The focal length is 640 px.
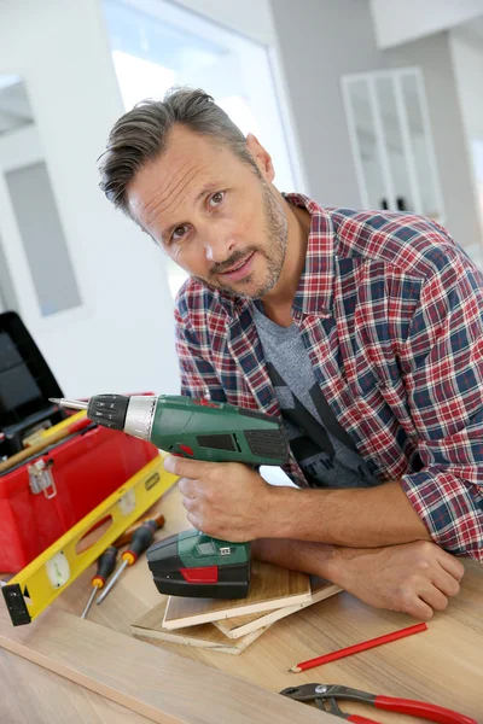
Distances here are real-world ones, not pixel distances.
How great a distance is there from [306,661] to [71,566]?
20.2 inches

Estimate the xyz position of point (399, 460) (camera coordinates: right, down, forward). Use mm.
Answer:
(283, 177, 1148)

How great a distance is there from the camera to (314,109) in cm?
448

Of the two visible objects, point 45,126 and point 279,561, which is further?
point 45,126

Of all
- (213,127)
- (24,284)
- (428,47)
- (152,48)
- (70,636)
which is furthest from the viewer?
(428,47)

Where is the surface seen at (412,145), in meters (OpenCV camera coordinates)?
(1.45, -1.84, 5.43)

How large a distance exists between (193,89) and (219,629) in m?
0.91

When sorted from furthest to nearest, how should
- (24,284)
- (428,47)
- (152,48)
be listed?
1. (428,47)
2. (152,48)
3. (24,284)

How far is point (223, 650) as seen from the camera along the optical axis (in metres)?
0.87

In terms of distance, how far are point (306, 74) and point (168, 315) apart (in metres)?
2.51

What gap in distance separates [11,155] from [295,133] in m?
2.42

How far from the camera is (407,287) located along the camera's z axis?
3.24 feet

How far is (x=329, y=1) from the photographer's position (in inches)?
189

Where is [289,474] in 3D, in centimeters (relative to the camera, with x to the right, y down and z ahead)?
(10, 24, 134)

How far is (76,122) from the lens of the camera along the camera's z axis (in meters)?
2.43

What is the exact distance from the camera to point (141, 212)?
1114 millimetres

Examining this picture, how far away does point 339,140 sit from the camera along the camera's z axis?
15.7ft

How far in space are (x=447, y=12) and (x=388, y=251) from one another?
16.0 ft

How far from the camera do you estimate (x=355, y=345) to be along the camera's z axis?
1074mm

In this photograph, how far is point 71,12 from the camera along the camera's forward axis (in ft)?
7.93

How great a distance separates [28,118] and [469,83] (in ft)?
19.1

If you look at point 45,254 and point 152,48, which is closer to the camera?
point 45,254
